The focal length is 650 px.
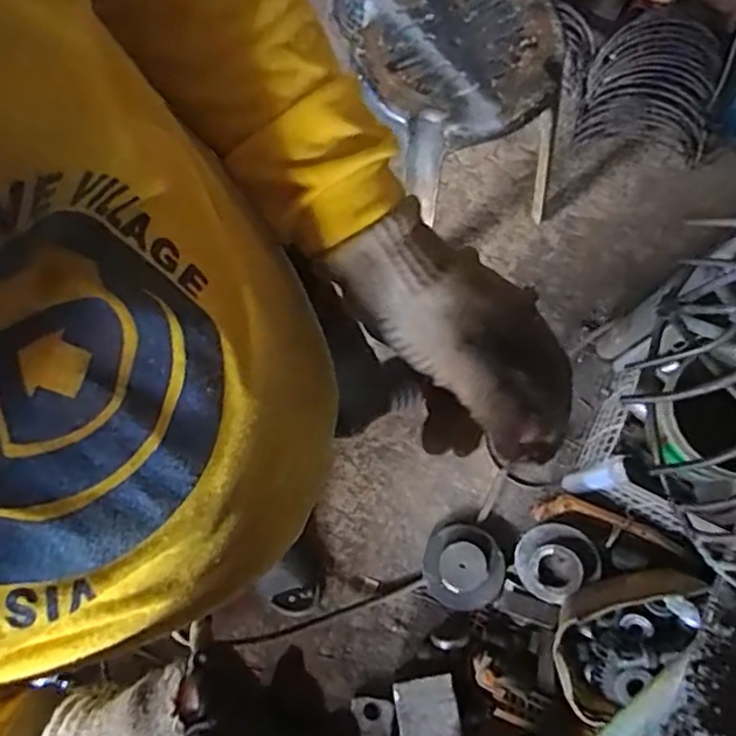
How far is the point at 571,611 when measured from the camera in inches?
39.02

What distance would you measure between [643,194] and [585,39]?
1.173 feet

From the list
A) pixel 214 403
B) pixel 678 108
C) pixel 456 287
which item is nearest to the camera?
pixel 214 403

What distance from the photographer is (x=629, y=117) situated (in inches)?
51.79

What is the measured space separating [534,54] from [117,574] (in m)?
0.987

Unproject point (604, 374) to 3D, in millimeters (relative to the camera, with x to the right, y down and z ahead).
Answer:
(450, 12, 1246)

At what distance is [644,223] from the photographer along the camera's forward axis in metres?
1.363

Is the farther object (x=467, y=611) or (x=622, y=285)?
(x=622, y=285)

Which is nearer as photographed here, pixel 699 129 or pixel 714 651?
pixel 714 651

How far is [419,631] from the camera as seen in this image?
1168 millimetres

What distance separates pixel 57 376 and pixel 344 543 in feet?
3.464

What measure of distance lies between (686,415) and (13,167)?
0.999 metres

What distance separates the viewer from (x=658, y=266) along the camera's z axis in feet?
4.404

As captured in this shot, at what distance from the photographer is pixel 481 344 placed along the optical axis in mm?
319

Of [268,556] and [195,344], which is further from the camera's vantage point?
[268,556]

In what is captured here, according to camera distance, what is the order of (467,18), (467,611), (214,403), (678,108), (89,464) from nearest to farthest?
1. (89,464)
2. (214,403)
3. (467,18)
4. (467,611)
5. (678,108)

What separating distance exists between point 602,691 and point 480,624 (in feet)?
0.737

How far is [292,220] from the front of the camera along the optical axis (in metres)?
0.330

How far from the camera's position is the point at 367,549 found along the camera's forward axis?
1226 millimetres

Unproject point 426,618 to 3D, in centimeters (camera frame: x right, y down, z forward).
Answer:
(10.6, 45.1, 117.7)

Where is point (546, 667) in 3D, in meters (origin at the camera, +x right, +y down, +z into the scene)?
(0.293, 0.494, 1.079)

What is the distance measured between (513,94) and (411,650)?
3.048ft

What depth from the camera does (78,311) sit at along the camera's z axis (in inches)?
8.76
